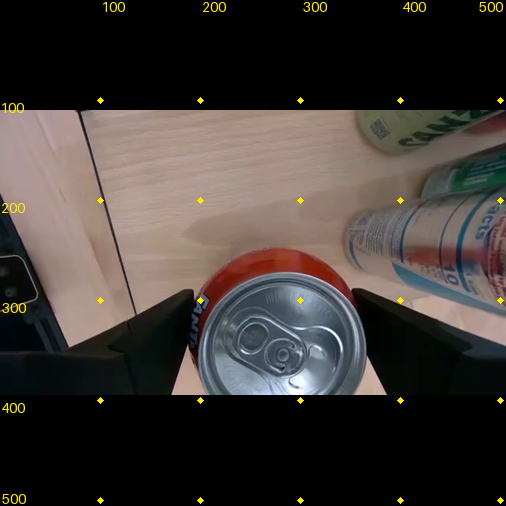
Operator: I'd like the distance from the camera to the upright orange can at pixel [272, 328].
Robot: 3.4 inches.
